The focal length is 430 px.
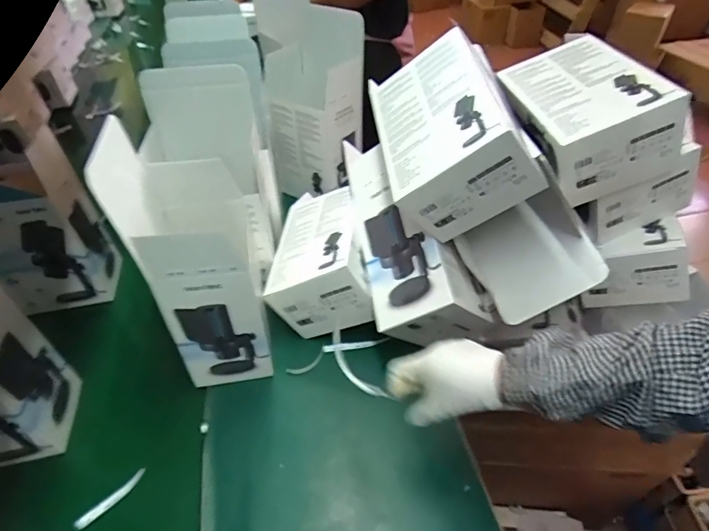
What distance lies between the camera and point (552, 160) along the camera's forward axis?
0.565 metres

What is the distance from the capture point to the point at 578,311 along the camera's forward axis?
2.483 feet

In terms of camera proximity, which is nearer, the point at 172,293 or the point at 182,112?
the point at 172,293

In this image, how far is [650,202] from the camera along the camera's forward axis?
2.186 feet

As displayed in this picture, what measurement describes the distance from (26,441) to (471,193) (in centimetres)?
65.6

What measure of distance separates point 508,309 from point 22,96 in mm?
1470

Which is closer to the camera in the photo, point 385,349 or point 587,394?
point 587,394

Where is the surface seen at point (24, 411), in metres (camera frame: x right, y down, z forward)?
(-0.408, 0.180, 0.529)

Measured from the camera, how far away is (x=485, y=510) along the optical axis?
1.700 ft

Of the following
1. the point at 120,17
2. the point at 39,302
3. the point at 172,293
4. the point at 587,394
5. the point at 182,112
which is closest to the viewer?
the point at 587,394

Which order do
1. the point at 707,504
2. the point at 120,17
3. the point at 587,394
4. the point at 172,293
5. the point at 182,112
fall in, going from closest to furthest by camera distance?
the point at 587,394 → the point at 172,293 → the point at 182,112 → the point at 707,504 → the point at 120,17

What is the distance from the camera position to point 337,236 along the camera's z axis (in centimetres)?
66.2

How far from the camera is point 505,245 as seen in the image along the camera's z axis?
2.111 ft

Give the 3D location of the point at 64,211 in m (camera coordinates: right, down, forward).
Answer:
(-0.457, -0.085, 0.675)

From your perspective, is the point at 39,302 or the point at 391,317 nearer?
the point at 391,317

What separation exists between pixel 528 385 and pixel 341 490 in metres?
0.305

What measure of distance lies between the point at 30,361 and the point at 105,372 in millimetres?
312

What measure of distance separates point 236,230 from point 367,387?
0.314m

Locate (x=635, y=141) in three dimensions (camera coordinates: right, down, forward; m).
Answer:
(0.361, -0.159, 0.550)

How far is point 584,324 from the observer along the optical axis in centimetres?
77.8

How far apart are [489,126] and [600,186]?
0.241 meters

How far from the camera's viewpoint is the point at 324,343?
69.0cm

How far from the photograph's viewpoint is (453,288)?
0.572m
